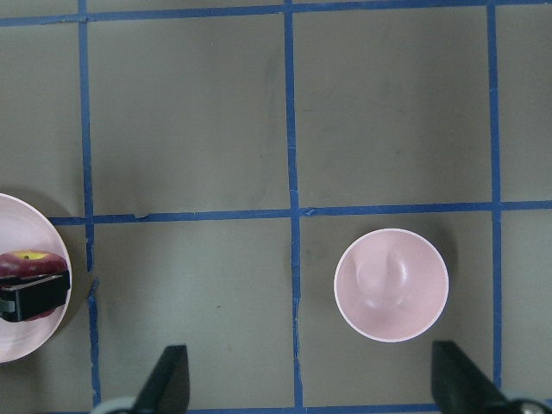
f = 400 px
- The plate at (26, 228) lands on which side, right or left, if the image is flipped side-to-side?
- right
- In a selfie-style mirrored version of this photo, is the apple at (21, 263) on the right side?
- yes
